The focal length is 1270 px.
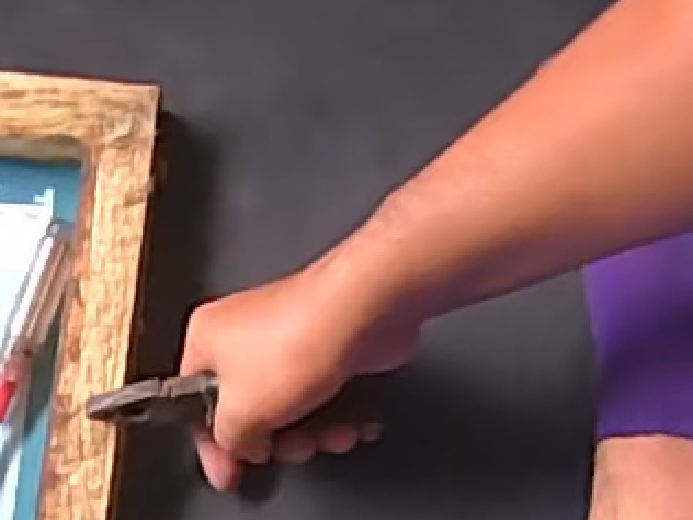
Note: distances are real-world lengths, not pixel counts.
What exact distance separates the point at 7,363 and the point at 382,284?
22.0cm

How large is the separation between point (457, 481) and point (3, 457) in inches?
9.07

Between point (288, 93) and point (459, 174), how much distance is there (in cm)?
20.3

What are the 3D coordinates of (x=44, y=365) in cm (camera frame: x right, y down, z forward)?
(-15.5, 5.4, 63.8)

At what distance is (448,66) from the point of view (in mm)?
676

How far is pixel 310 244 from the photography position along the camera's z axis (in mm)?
659

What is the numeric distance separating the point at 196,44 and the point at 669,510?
0.34 m

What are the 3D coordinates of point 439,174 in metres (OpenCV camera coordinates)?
(0.036, -0.034, 0.515)

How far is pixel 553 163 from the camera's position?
478 millimetres

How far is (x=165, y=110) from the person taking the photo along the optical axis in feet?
2.24

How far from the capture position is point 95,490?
0.60 m

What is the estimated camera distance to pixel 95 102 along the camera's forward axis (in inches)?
25.49

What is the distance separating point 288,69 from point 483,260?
22.4 centimetres

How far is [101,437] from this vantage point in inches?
23.93

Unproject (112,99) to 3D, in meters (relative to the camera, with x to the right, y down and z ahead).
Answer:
(-0.120, -0.082, 0.646)

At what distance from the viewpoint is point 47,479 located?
603 mm

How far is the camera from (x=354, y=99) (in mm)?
681
